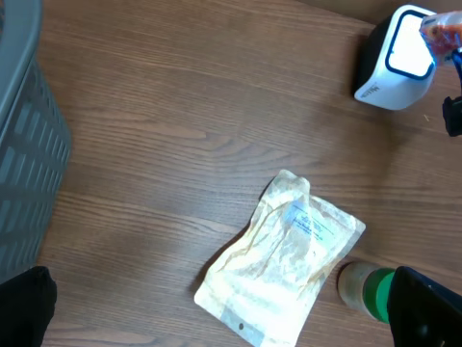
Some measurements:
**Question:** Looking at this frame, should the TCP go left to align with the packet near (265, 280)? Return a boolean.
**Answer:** False

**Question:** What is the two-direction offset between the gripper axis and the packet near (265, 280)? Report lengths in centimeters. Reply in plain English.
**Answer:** Move 7.6 cm to the right and 23.5 cm down.

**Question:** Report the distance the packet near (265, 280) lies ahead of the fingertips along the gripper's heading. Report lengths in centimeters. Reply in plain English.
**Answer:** About 24.0 cm, forward only.

